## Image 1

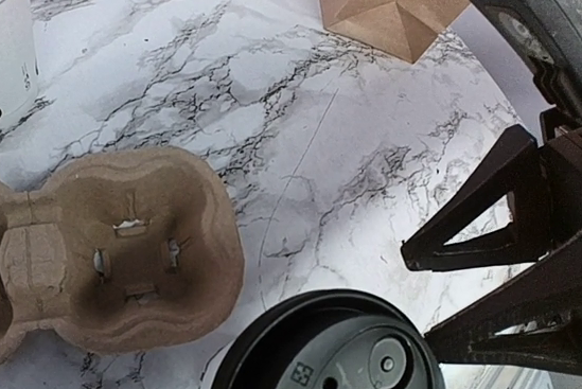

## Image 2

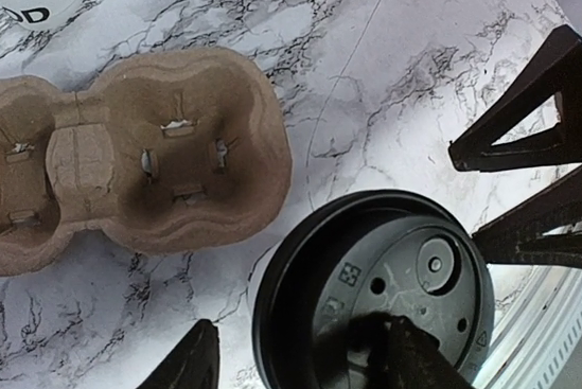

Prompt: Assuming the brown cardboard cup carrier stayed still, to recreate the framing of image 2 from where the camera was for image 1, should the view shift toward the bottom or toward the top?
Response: Toward the bottom.

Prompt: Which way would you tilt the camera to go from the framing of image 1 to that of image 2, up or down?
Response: Down.

